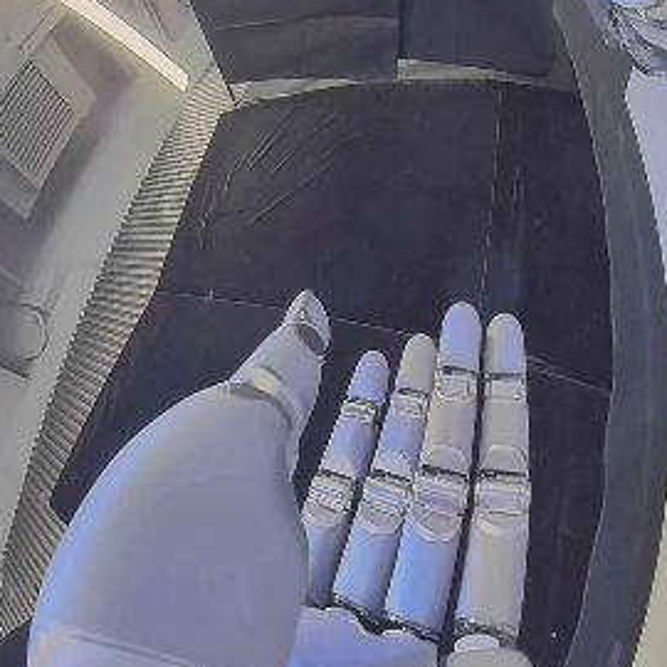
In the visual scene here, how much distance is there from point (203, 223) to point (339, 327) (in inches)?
26.35

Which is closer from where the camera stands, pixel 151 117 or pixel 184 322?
pixel 184 322

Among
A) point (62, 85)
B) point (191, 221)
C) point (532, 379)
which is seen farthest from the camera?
point (62, 85)

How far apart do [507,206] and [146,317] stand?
3.924 feet

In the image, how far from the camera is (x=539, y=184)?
0.83m

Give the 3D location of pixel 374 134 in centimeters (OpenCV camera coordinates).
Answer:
(14.9, -52.7, 107.0)

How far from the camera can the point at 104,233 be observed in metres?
1.67

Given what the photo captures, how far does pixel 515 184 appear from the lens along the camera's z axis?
85.4 cm

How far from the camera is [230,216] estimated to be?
113.5 centimetres

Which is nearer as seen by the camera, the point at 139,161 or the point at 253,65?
the point at 253,65

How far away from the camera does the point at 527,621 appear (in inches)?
20.25

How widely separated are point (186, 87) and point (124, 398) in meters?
1.78

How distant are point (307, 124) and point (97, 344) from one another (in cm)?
116.3

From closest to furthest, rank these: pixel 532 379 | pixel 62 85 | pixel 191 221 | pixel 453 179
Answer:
pixel 532 379
pixel 453 179
pixel 191 221
pixel 62 85

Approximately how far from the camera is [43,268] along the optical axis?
152.7cm

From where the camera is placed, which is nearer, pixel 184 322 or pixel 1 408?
pixel 184 322

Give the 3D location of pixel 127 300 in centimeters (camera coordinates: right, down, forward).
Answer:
(-89.3, -14.9, 128.7)

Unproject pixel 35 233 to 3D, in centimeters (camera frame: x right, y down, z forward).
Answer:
(-179.7, -60.8, 153.2)

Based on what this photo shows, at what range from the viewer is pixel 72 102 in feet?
5.31

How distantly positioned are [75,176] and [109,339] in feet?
3.87

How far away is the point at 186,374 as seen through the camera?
944 mm

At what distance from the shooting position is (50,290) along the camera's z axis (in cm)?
152.8

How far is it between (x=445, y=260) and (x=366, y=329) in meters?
0.25
